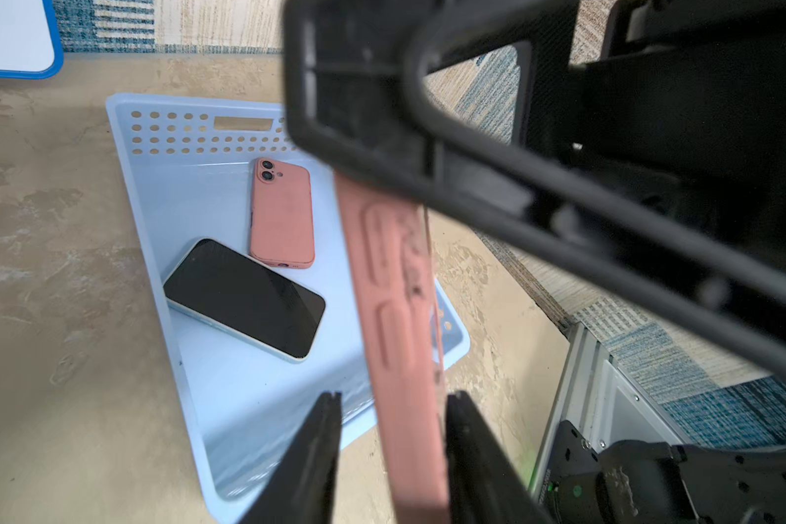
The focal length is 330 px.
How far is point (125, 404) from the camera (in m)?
0.249
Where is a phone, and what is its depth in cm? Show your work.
Position in the image: (221, 287)
Edge pixels: (177, 266), (317, 330)
Apparent span = √((317 - 177)² + (330 - 266)²) = 154 px
Physical span ≈ 14.2 cm
Distance from the camera = focal length · physical span / apparent span = 330 · 14.2 / 154 = 30.4 cm
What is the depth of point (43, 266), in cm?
27.2
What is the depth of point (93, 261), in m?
0.290
